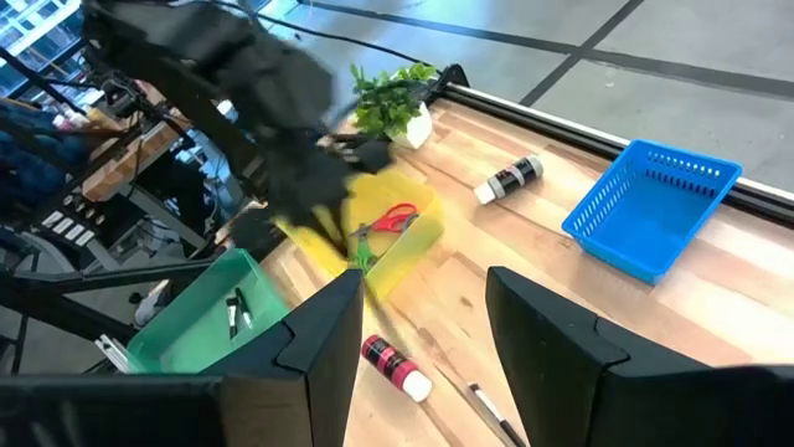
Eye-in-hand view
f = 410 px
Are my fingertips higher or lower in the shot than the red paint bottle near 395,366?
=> Higher
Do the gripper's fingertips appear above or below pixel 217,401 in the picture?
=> Above
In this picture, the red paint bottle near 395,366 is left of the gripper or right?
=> Left
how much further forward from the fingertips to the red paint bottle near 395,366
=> 29 cm
